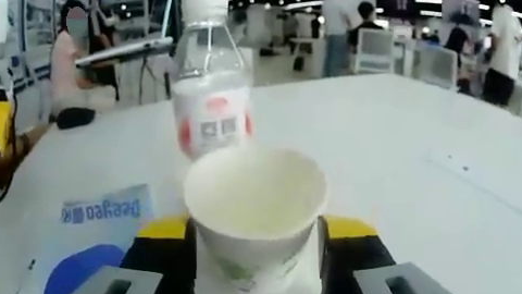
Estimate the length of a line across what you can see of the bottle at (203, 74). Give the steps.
Physical span ≈ 5.4 cm
Edges: (173, 74), (250, 74)
Apparent span = 250 - 173 = 77 px
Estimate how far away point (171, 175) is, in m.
0.243
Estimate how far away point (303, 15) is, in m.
4.733
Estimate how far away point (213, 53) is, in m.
0.144
